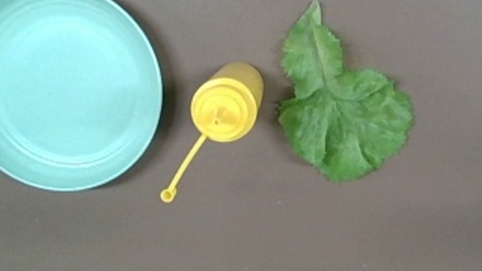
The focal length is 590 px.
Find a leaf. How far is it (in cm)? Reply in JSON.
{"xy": [345, 119], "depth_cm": 55.4}
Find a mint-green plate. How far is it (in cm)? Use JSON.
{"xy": [57, 89], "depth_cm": 56.2}
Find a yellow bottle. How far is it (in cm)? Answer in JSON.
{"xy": [225, 104], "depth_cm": 41.0}
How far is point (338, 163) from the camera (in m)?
0.563
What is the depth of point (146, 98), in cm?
55.4
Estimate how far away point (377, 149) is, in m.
0.562
